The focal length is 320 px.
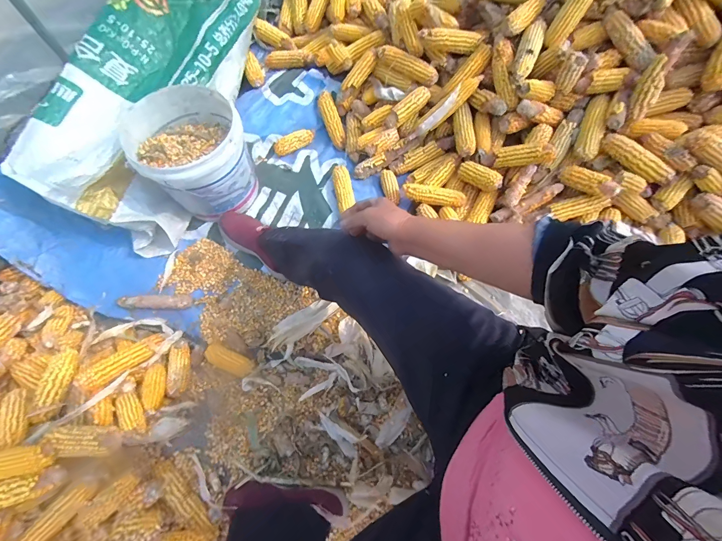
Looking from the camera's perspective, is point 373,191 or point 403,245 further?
point 373,191

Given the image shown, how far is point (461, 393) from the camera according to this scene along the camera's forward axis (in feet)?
1.478

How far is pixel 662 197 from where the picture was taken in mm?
784

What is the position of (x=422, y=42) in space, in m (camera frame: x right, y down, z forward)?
(0.166, -0.616, 0.878)

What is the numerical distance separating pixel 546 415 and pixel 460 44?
36.49 inches

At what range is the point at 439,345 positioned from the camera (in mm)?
464

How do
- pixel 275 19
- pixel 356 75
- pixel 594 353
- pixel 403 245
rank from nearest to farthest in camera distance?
pixel 594 353 → pixel 403 245 → pixel 356 75 → pixel 275 19

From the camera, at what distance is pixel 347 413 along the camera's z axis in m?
0.748

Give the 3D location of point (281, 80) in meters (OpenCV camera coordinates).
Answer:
(-0.259, -0.618, 1.056)

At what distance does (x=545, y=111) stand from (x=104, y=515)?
1320 mm

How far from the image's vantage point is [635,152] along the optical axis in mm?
754

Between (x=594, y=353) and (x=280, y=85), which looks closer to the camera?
(x=594, y=353)

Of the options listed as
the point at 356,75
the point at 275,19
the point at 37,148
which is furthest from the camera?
the point at 275,19

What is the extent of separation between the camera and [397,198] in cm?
92.9

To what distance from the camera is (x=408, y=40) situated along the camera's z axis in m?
0.898

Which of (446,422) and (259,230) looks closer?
(446,422)

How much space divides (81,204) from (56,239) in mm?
186

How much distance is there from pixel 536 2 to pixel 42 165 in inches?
47.90

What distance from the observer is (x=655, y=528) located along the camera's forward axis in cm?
17.1

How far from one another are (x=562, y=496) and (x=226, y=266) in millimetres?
886

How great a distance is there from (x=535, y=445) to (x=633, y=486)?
66mm

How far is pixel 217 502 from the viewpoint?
27.71 inches

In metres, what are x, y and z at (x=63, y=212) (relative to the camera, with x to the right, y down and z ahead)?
(-0.814, -0.158, 0.890)
